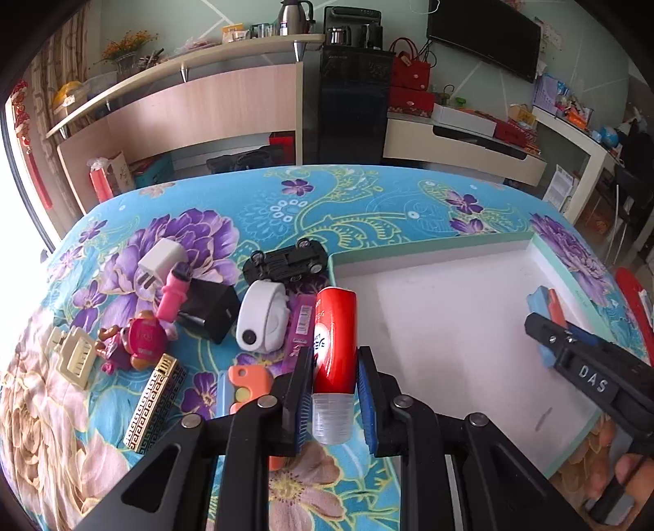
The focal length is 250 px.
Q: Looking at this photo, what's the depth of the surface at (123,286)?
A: Along the camera's viewing axis, the surface at (123,286) is 8.2 inches out.
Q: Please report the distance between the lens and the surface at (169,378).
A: The z-distance from the camera to the surface at (169,378) is 5.6 inches.
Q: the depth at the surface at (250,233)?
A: The surface at (250,233) lies at roughly 10.4 inches from the camera.
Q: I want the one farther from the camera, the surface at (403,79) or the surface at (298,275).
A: Given the surface at (403,79) and the surface at (298,275), the farther one from the lens is the surface at (403,79).
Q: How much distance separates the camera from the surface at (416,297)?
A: The surface at (416,297) has a depth from the camera of 8.5 inches.
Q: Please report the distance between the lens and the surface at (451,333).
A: The distance from the camera to the surface at (451,333) is 7.6 inches.
